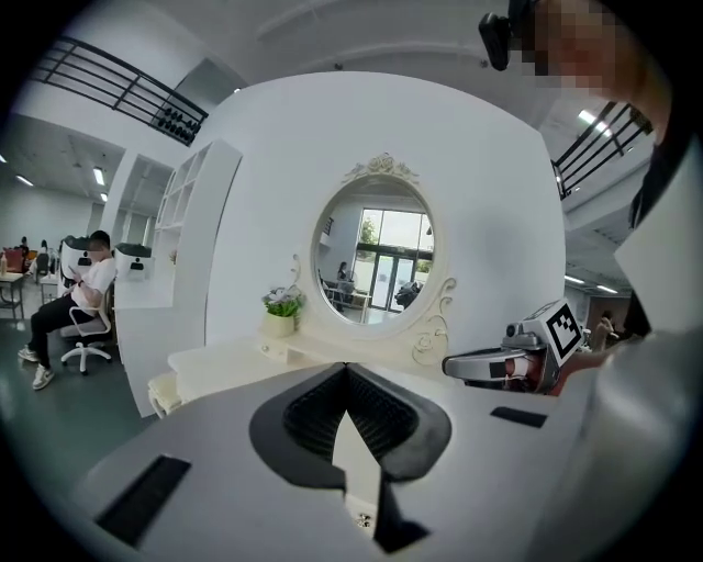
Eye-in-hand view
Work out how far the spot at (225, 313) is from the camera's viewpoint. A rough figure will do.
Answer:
87 cm
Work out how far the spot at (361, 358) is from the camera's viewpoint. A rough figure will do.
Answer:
54 cm
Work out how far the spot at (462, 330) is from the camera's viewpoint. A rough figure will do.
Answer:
51 cm
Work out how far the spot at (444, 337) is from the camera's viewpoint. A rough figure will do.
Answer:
49 cm
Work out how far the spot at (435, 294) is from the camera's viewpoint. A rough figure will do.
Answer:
50 cm
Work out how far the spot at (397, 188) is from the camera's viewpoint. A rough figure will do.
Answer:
60 cm
